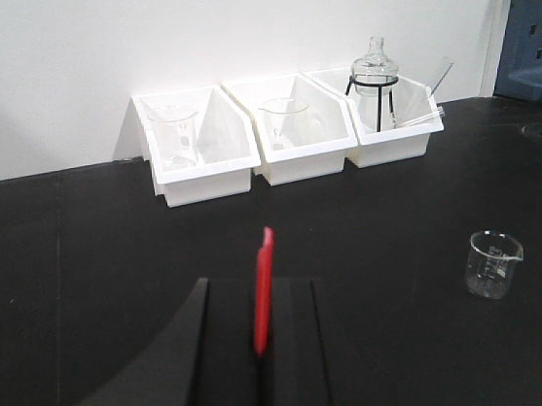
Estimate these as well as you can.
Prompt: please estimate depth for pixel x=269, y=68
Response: I'd say 88.4 cm.

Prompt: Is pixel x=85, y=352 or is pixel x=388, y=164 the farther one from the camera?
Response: The more distant is pixel x=388, y=164.

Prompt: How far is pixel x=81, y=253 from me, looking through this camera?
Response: I'd say 61.6 cm.

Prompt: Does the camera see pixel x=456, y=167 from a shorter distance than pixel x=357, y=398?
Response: No.

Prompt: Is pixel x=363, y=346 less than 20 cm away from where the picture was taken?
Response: No.

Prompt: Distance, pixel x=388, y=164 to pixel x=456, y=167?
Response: That's roughly 10.7 cm.

